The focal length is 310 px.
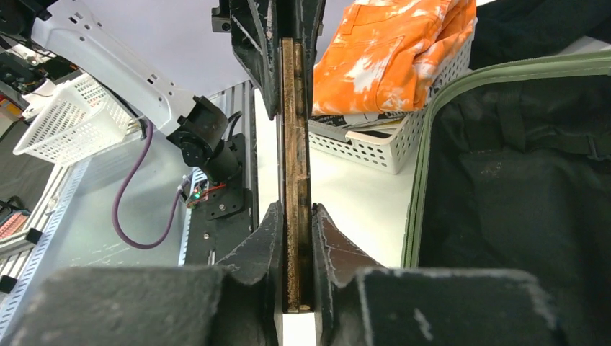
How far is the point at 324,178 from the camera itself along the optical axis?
49.6 centimetres

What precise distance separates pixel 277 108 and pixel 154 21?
643mm

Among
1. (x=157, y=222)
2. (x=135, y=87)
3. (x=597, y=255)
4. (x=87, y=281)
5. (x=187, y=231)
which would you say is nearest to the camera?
(x=87, y=281)

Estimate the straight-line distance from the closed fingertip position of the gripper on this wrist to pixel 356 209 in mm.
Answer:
302

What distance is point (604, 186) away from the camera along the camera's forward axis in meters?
0.335

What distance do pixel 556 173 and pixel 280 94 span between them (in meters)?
0.355

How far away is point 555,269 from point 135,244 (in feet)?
1.882

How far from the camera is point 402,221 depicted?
40.2 centimetres

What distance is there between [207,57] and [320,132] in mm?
436

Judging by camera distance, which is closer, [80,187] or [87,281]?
[87,281]

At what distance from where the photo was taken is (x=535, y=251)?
30.2 cm

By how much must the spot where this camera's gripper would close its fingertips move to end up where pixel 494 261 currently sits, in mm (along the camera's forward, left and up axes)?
(158, -192, -70)

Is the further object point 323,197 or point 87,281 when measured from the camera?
point 323,197

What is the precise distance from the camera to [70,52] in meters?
0.381

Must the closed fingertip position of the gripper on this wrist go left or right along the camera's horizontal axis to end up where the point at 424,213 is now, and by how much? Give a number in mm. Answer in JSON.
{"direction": "right", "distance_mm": 127}

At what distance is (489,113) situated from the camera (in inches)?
14.90

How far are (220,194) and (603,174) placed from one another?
515 millimetres

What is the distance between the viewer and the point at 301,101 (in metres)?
0.148

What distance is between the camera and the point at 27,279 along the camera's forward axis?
23.65 inches

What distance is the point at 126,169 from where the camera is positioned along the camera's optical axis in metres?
0.732

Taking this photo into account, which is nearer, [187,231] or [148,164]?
[187,231]

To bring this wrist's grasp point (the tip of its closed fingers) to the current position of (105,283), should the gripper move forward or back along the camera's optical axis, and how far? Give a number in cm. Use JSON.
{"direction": "back", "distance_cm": 11.7}

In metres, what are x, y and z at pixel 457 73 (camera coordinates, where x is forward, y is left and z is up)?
(0.465, -0.231, 0.151)

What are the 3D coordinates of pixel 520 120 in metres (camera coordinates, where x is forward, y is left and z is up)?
(0.367, -0.258, 0.064)

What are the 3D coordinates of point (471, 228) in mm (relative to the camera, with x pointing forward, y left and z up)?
(340, -184, -60)

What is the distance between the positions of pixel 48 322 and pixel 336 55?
512 millimetres

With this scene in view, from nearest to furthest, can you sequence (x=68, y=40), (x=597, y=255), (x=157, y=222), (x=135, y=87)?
1. (x=597, y=255)
2. (x=68, y=40)
3. (x=135, y=87)
4. (x=157, y=222)
